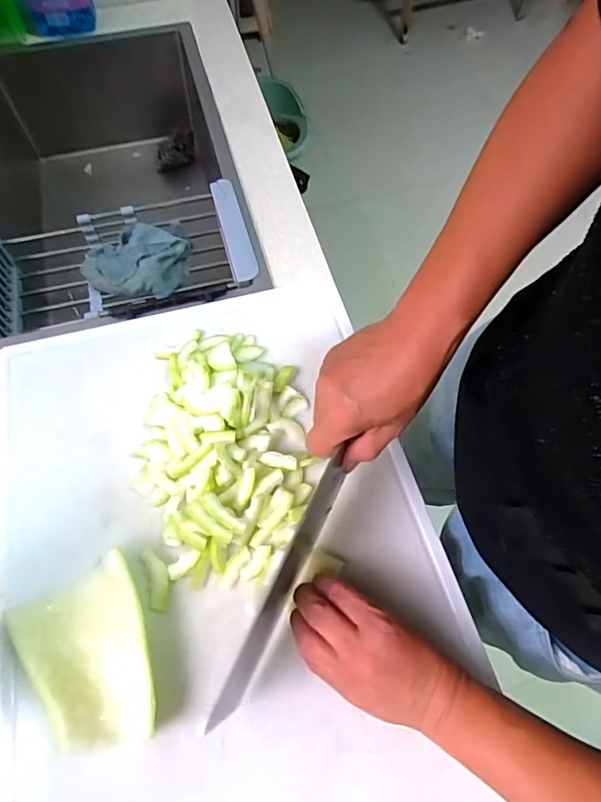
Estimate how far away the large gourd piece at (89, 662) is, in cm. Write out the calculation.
Opposite edges: (87, 576), (148, 738)
Actual span ≈ 13.9 cm
Span in pixels = √((148 - 87)² + (738 - 576)²) = 173 px
Focal length ≈ 490 px
Distance from the camera = focal length · actual span / span in pixels = 490 · 13.9 / 173 = 39.4 cm
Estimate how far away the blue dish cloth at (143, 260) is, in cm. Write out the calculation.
Opposite edges: (82, 262), (189, 262)
Actual span ≈ 15.5 cm
Span in pixels = 189 - 82 = 107 px
Distance from the camera = focal length · actual span / span in pixels = 490 · 15.5 / 107 = 71.0 cm
